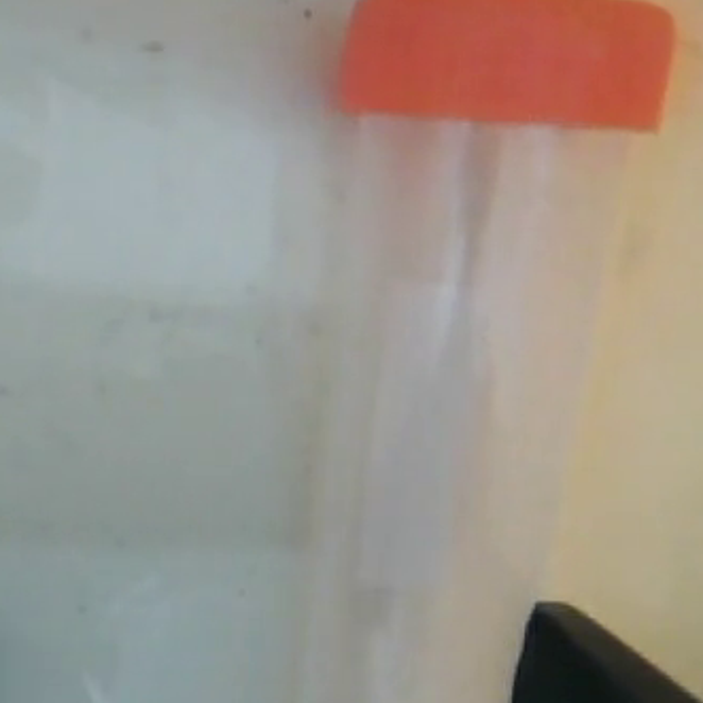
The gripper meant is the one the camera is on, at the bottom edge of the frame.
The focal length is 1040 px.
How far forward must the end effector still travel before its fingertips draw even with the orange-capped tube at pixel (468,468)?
Roughly 22 mm
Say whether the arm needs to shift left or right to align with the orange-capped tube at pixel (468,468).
Right
